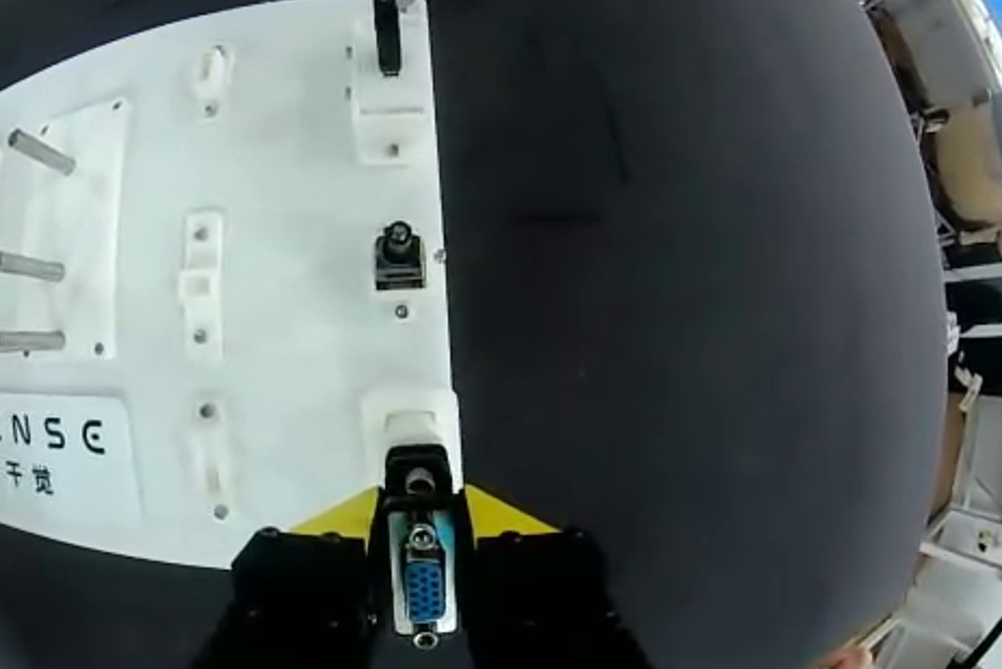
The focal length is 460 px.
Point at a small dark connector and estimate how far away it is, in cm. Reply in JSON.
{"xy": [401, 239], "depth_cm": 14.0}
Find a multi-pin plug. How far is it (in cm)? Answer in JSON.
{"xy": [423, 585], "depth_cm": 10.2}
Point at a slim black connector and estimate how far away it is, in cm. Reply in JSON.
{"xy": [388, 33], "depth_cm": 12.6}
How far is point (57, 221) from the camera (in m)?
0.149
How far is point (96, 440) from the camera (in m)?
0.154
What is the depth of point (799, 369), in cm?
19.6
